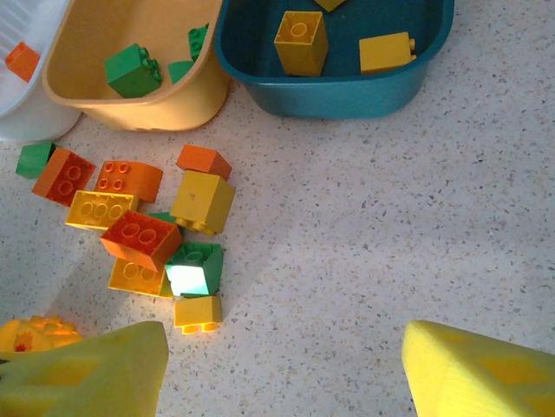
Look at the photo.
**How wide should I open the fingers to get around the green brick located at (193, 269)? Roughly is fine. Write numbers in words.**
four centimetres

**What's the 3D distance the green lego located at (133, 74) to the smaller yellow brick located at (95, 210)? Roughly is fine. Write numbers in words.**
thirteen centimetres

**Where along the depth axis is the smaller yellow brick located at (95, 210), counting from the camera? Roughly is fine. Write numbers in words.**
twenty-nine centimetres

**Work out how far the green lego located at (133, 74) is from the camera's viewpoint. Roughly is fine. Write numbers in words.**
thirty-two centimetres

